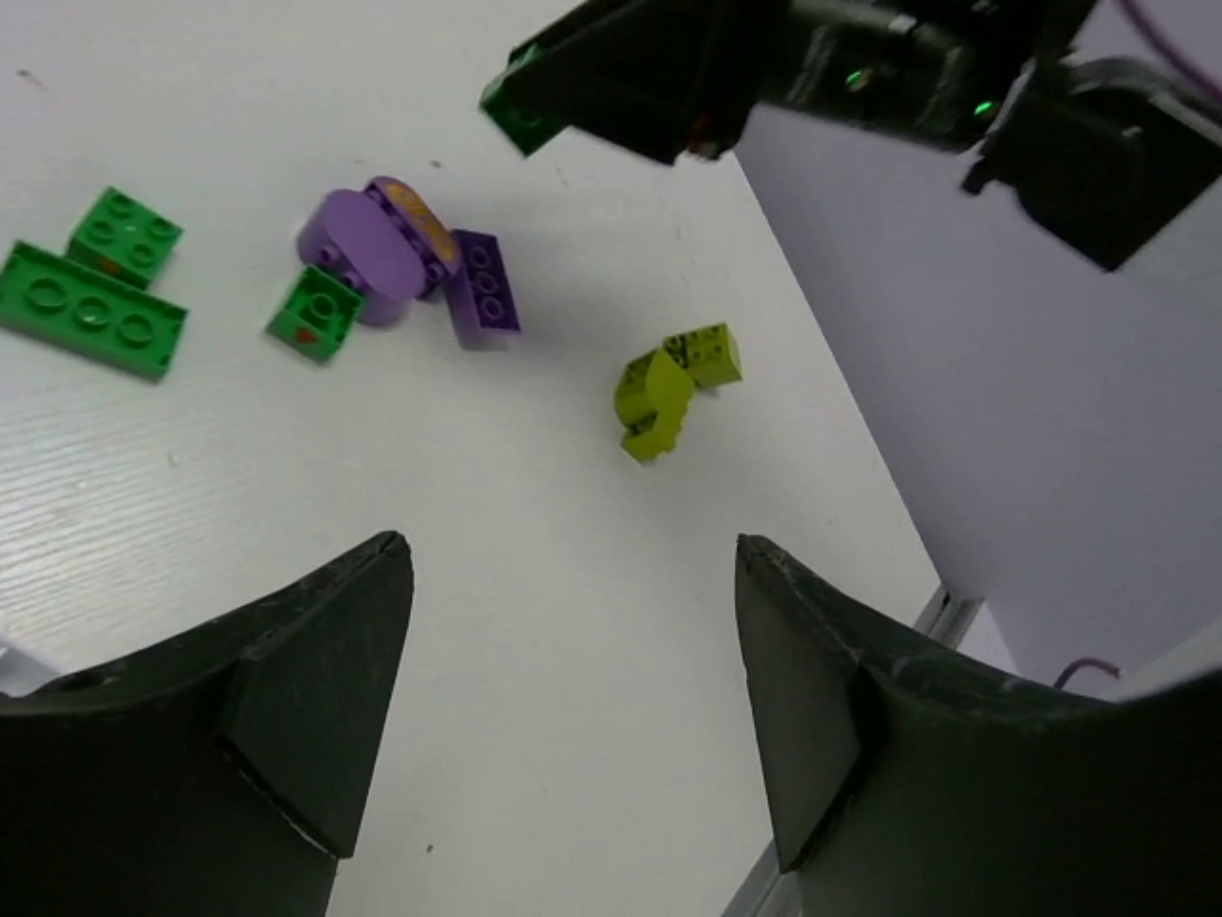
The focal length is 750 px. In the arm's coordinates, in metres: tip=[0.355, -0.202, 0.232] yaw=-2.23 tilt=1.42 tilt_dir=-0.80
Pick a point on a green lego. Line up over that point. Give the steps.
Green lego: pixel (58, 300)
Where the gripper would land: (212, 694)
Gap right in the picture ≈ -0.095 m
Gap up in the picture ≈ 0.137 m
Picture right, in the arm's axes = (cos(yaw), sin(yaw)) = (cos(-2.23), sin(-2.23)) = (-0.612, -0.790)
Picture up, in the arm's axes = (-sin(yaw), cos(yaw)) = (0.790, -0.612)
Move = gap right · picture right + gap up · picture up = -0.095 · (-0.612, -0.790) + 0.137 · (0.790, -0.612) = (0.166, -0.009) m
Target = tip + move = (0.355, -0.202) + (0.166, -0.009) = (0.521, -0.211) m
Distance to move = √(0.166² + (-0.009)²) = 0.166 m
Lined up before the move (within 0.02 m)? 0.166 ≥ 0.02, so no
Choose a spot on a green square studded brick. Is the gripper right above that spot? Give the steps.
Green square studded brick: pixel (316, 316)
Where the gripper would land: (212, 694)
Gap right in the picture ≈ -0.001 m
Gap up in the picture ≈ 0.171 m
Picture right, in the arm's axes = (cos(yaw), sin(yaw)) = (cos(-2.23), sin(-2.23)) = (-0.612, -0.790)
Picture up, in the arm's axes = (-sin(yaw), cos(yaw)) = (0.790, -0.612)
Move = gap right · picture right + gap up · picture up = -0.001 · (-0.612, -0.790) + 0.171 · (0.790, -0.612) = (0.136, -0.104) m
Target = tip + move = (0.355, -0.202) + (0.136, -0.104) = (0.491, -0.306) m
Distance to move = √(0.136² + (-0.104)²) = 0.171 m
Lined up (within 0.02 m)? 0.171 ≥ 0.02, so no
